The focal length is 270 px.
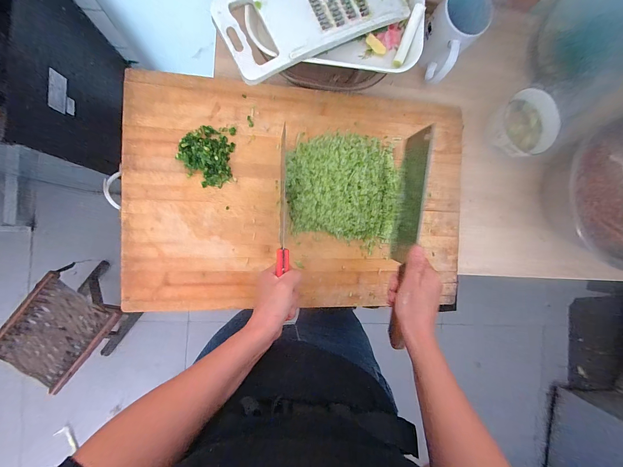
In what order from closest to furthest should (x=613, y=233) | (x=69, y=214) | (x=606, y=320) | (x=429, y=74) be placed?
(x=429, y=74) < (x=613, y=233) < (x=69, y=214) < (x=606, y=320)

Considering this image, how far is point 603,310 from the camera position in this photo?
1384 millimetres

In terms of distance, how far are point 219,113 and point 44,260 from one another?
1.144m

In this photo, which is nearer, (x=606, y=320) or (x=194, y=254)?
(x=194, y=254)

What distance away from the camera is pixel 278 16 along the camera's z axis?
342 mm

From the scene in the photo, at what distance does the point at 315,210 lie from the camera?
43.6 cm

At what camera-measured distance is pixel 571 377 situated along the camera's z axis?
4.733 feet

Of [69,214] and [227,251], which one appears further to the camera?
[69,214]

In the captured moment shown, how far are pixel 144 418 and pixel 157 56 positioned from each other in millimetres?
806

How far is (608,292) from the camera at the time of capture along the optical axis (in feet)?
4.474

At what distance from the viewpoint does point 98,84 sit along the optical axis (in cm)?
64.4

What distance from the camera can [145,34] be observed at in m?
0.619

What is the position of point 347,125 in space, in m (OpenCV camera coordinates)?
(0.061, -0.184, 0.456)

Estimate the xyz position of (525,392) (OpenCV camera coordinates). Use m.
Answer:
(1.167, 0.868, 1.461)

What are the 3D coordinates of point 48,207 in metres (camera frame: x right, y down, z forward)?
(-1.010, -0.099, 1.031)

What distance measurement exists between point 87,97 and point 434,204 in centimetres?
78.9

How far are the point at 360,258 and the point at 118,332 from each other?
1110 millimetres

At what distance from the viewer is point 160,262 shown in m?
0.417

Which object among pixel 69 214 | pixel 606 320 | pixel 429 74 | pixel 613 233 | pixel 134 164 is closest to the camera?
pixel 134 164

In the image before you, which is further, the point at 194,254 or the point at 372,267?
the point at 372,267

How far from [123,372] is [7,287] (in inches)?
26.90

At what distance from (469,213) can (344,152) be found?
0.299m

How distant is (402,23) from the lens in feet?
1.330
